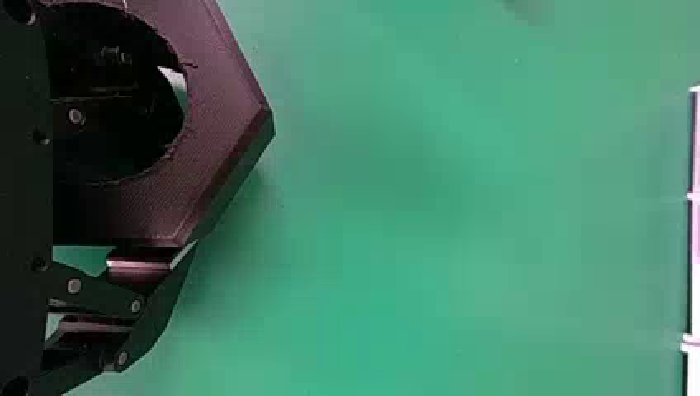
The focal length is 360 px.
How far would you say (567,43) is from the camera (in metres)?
0.33

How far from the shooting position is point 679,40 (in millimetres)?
434

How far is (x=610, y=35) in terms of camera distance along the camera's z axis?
36.4cm

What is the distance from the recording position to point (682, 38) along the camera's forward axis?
0.44 m

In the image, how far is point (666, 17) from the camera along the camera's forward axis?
42.8cm

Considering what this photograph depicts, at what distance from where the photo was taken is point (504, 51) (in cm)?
28.7

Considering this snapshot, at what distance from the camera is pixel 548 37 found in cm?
31.6

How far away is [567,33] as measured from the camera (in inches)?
12.91

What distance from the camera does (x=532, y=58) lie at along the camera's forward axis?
0.30 meters
